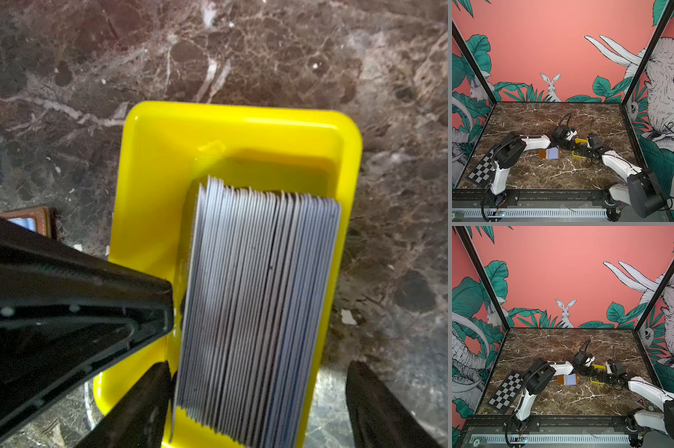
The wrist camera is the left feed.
The end effector reaches the yellow tray at pixel 235,112 with its fingertips after moving 1 cm left, 8 cm up and 4 cm forward.
